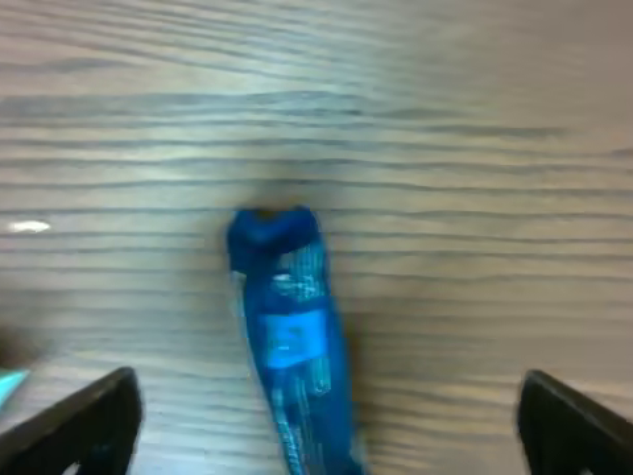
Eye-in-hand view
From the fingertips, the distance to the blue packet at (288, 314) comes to 0.059 metres.
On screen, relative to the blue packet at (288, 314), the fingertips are lower.
